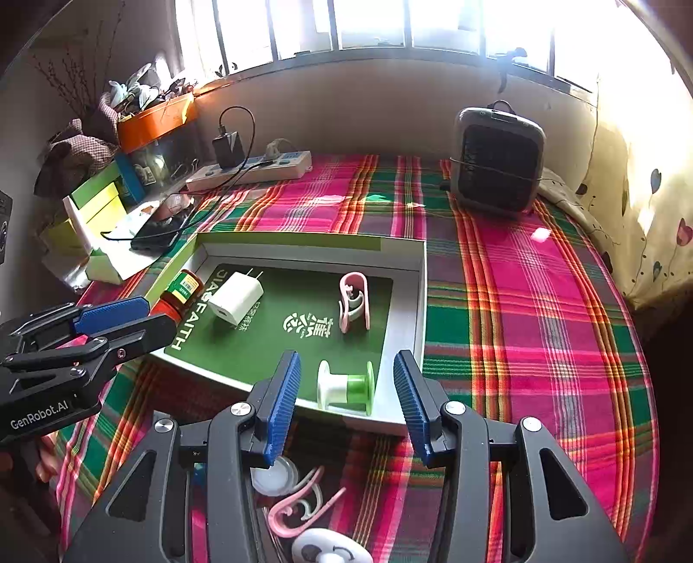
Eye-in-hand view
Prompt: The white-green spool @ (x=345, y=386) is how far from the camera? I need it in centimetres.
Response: Around 14.3 cm

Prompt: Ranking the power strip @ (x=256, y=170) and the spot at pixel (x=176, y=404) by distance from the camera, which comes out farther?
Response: The power strip @ (x=256, y=170)

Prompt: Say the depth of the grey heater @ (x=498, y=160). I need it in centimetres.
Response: Around 24.3 cm

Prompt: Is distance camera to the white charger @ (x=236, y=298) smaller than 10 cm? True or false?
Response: False

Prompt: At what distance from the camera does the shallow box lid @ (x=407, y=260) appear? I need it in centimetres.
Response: Around 22.6 cm

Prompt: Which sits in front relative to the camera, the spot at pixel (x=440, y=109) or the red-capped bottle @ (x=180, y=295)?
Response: The red-capped bottle @ (x=180, y=295)

